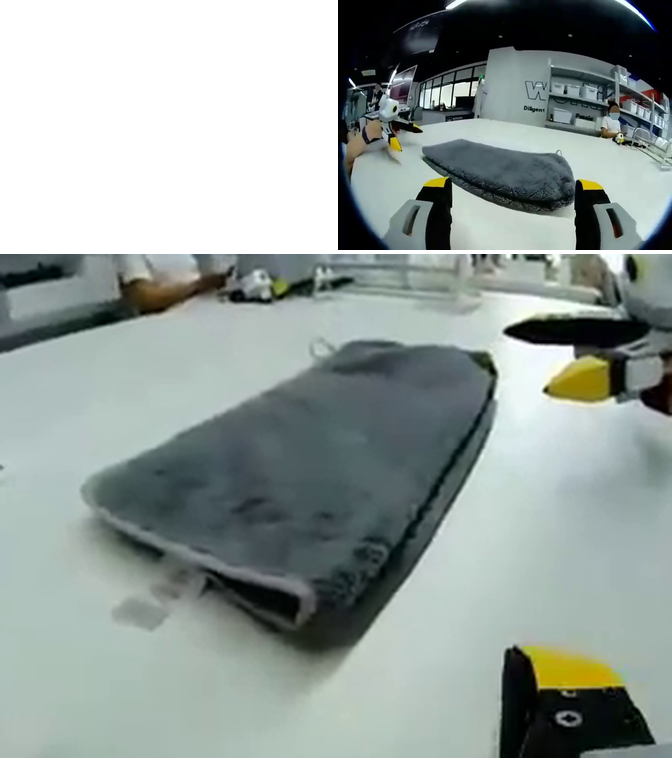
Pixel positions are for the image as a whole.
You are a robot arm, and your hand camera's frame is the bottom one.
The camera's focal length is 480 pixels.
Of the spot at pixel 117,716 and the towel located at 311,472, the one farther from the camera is the towel located at 311,472.
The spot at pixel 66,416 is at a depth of 40.3 cm.
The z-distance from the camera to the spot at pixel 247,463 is 26.7 cm.
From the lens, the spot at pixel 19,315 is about 172.3 cm away.
